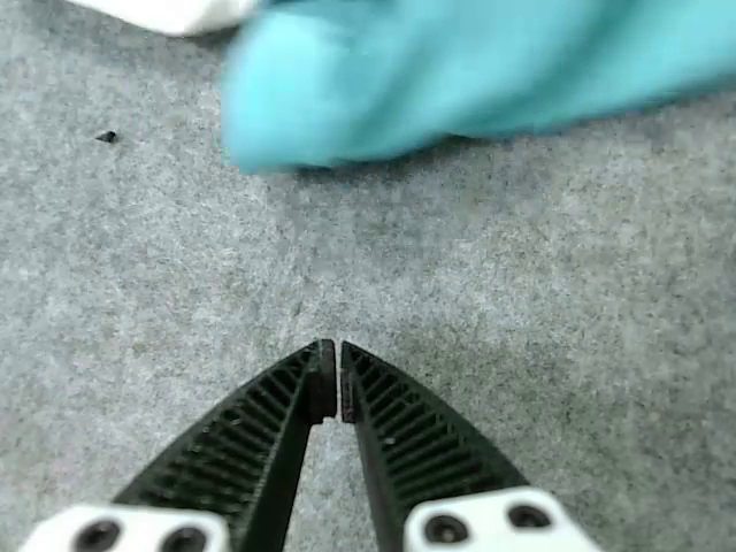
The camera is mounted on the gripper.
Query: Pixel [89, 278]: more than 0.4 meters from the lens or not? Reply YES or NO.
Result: NO.
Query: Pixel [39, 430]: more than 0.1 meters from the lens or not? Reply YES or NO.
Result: YES.
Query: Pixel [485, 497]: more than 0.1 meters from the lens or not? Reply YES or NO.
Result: NO.
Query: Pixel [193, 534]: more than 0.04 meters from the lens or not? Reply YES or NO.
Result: YES.
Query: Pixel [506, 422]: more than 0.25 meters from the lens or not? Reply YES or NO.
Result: NO.
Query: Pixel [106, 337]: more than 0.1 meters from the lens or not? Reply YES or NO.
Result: YES.
